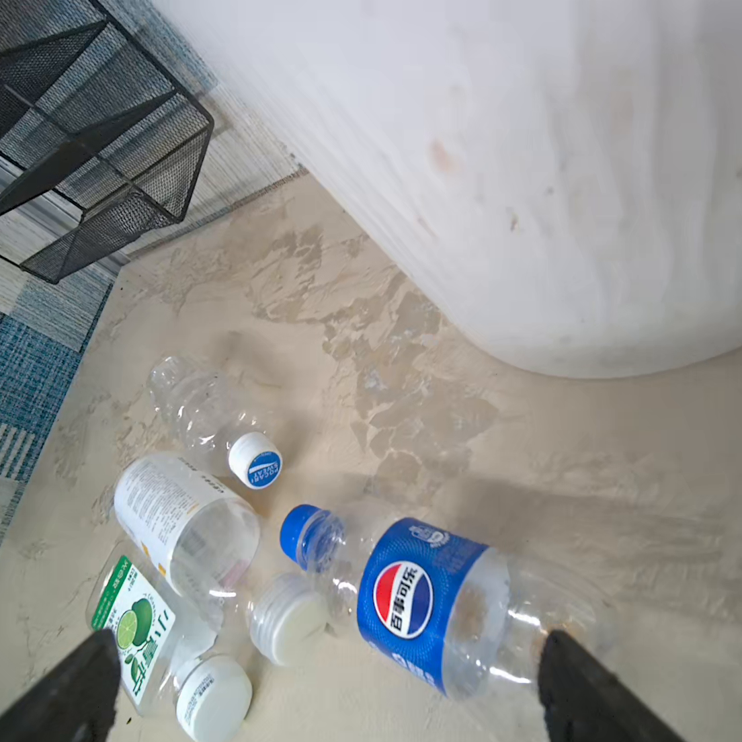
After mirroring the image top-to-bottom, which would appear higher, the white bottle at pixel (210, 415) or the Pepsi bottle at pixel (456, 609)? the Pepsi bottle
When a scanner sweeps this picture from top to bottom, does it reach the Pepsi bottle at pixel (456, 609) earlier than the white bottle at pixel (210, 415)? no
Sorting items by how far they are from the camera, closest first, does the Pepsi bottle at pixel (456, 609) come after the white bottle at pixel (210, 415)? no
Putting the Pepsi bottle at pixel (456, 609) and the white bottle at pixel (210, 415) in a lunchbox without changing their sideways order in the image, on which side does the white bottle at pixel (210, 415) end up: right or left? left
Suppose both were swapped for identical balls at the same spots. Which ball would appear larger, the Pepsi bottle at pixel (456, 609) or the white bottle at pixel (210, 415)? the Pepsi bottle
